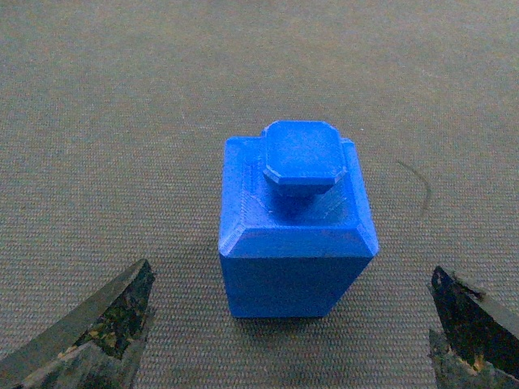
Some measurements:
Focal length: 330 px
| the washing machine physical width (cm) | washing machine not visible |
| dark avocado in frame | no |
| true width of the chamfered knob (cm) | 4.3 |
